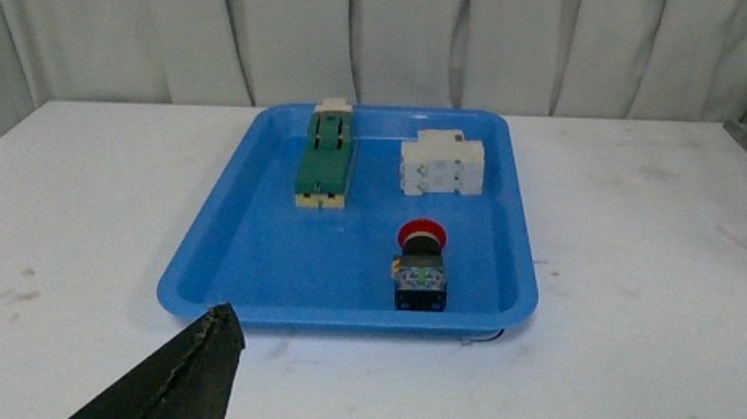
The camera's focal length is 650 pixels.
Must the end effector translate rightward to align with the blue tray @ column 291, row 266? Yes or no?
no
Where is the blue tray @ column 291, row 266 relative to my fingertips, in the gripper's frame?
left by 11.9 cm / down by 24.5 cm / forward by 32.9 cm
